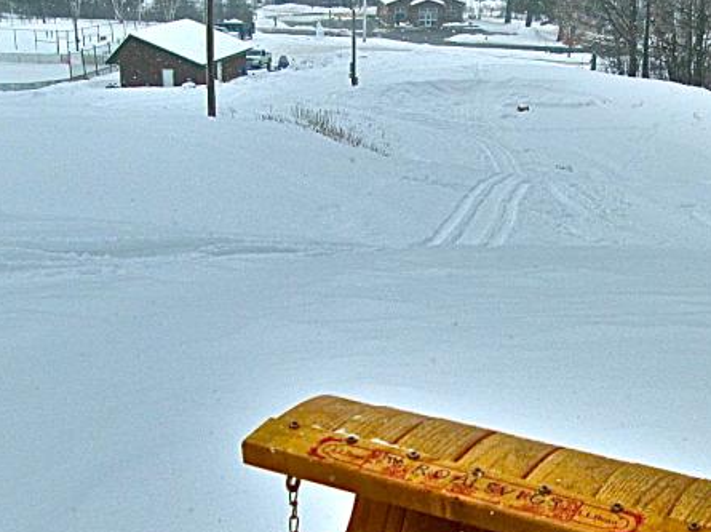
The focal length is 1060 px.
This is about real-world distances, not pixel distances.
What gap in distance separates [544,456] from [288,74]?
34.1 metres

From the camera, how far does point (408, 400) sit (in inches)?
223

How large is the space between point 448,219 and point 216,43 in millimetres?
28534

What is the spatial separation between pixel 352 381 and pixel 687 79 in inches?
1427

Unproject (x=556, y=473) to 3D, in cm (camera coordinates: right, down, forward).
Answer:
(60, 62, 314)

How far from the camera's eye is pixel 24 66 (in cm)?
5076

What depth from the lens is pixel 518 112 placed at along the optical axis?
2719cm

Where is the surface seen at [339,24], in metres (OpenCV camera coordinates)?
(-0.94, -14.82, 65.10)

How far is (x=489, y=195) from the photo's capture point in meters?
16.8

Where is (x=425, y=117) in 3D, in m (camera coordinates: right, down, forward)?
(1.80, -3.78, 26.89)

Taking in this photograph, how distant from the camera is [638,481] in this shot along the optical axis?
3.10m

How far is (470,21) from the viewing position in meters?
63.1

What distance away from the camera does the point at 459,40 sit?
55118 millimetres

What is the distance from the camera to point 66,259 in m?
9.59

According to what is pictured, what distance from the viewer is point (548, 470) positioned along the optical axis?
3.17m

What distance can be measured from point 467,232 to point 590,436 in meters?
8.60

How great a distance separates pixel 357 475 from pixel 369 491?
6cm
